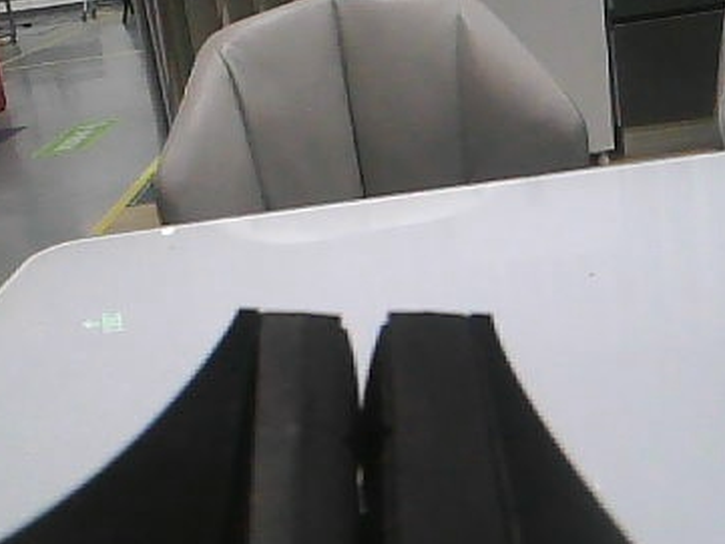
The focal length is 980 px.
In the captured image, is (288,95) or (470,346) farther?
(288,95)

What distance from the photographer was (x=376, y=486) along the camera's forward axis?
0.294 feet

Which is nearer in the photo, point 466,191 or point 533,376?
point 533,376

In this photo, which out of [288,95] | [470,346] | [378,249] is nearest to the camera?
[470,346]

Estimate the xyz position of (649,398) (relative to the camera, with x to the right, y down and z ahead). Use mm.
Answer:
(152, 66, 534)

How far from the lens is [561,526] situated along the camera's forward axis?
0.084m

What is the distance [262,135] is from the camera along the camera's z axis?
1.179 m

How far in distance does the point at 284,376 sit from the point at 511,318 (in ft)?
1.826

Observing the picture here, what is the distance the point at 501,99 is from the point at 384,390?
3.524ft

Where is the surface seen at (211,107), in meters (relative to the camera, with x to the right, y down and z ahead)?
(-0.178, -0.194, 1.151)

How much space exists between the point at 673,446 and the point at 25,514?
325 mm

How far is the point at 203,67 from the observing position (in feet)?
3.896

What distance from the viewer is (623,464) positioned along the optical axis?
1.584 feet

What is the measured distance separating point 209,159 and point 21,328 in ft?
1.337

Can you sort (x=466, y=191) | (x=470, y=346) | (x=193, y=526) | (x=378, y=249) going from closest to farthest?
1. (x=193, y=526)
2. (x=470, y=346)
3. (x=378, y=249)
4. (x=466, y=191)

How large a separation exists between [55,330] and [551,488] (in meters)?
0.705

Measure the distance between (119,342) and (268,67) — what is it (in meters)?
0.566

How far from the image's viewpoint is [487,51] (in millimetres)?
1161

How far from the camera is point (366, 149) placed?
1.222m

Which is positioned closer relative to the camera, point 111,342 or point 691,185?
point 111,342

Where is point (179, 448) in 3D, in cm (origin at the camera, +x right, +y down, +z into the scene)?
(-1.6, 1.6, 9.0)

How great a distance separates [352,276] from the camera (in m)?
0.761

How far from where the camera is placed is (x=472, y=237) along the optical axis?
80.1 cm
